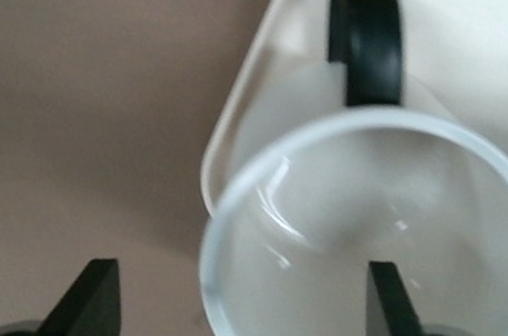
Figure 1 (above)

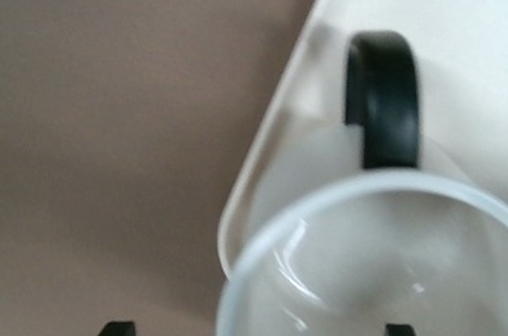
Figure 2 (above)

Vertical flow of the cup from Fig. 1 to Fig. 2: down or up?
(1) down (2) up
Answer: (1) down
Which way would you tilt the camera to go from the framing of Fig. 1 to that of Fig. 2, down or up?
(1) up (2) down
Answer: (1) up
